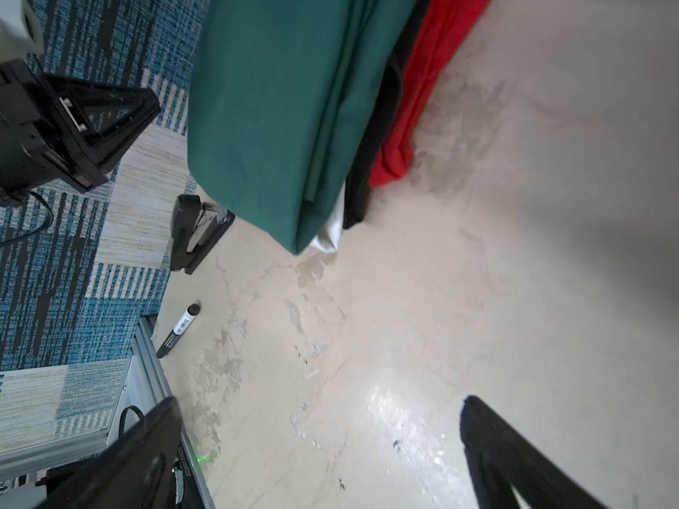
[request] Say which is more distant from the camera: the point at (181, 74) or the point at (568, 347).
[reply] The point at (181, 74).
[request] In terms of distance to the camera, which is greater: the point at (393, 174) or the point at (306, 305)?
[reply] The point at (306, 305).
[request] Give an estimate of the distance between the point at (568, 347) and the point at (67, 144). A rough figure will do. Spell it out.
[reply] Three hundred sixty-one millimetres.
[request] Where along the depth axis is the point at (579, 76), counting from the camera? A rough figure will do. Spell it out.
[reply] One hundred seventy millimetres.
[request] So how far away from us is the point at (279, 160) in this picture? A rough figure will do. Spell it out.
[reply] One hundred eighty-five millimetres.
